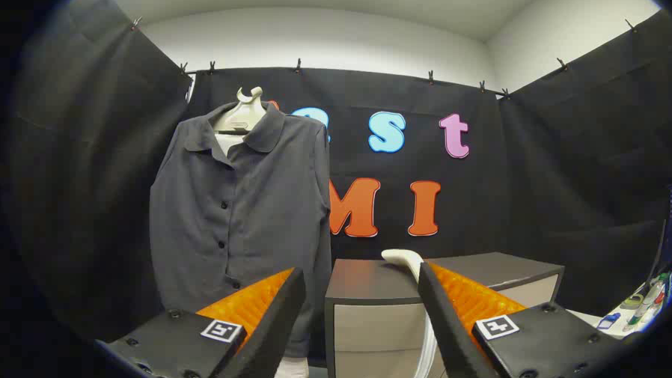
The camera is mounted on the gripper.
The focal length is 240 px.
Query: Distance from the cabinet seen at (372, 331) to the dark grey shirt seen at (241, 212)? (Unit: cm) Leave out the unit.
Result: 37.3
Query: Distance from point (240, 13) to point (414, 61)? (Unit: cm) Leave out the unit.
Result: 223.4
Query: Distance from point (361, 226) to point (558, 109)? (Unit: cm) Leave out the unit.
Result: 136.0
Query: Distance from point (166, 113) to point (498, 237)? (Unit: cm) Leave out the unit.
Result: 209.4
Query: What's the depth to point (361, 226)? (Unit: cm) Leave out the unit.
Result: 116.9
